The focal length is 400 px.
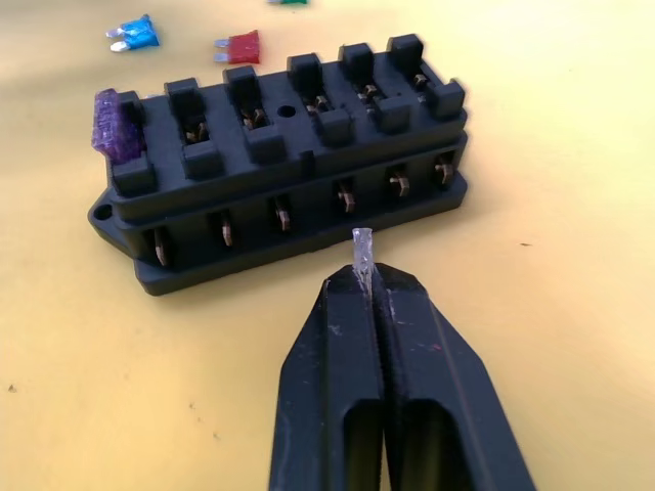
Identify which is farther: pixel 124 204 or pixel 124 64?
pixel 124 64

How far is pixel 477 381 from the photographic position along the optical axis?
62 millimetres

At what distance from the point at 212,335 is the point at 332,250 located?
0.134ft

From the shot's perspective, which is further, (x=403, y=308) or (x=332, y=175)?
(x=332, y=175)

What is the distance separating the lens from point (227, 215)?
0.105 metres

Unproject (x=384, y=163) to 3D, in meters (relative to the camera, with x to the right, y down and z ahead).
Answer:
(0.017, -0.022, 0.109)

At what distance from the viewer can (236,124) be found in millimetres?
107

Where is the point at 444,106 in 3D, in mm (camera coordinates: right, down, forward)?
(32, -37, 105)

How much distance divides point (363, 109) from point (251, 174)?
0.037 meters

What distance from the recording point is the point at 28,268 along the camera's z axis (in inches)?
4.46

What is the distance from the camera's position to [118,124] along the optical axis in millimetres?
98

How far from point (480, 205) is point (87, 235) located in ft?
0.397

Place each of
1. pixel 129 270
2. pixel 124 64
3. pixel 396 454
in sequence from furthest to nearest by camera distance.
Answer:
pixel 124 64 > pixel 129 270 > pixel 396 454

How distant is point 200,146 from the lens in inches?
3.74

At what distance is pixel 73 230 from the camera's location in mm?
120

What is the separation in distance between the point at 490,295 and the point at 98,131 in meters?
0.109

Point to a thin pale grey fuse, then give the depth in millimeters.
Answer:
[362, 249], 103 millimeters

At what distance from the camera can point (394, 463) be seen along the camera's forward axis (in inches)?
2.61
